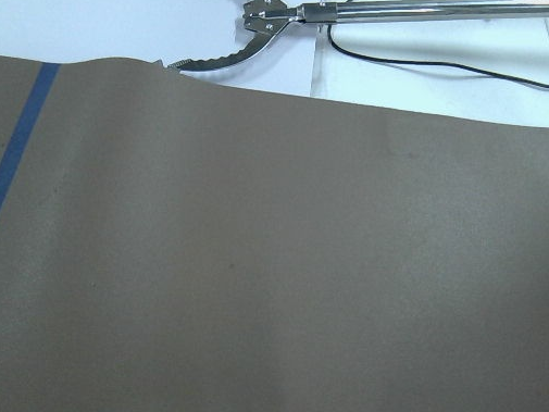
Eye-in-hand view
From where the picture was taken, the surface at x=211, y=99 is about 11.8 inches away.
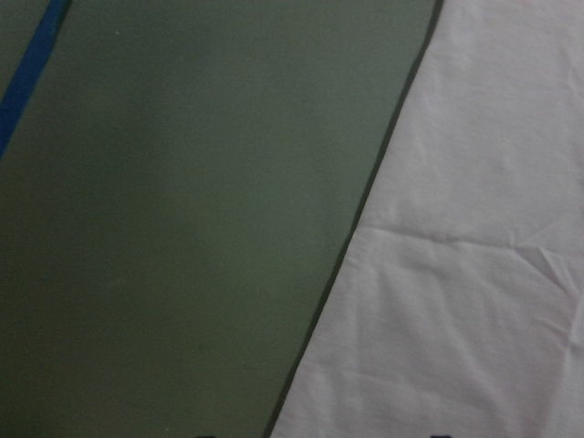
From where the picture was taken, the surface at x=474, y=345 is about 7.0 inches away.
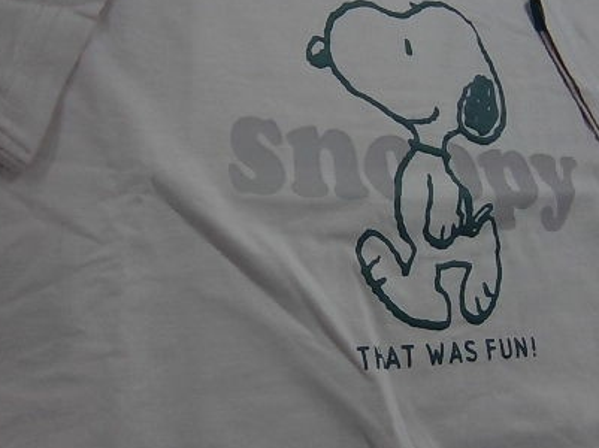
From where the picture was taken, the surface at x=438, y=200 is about 13.4 inches away.
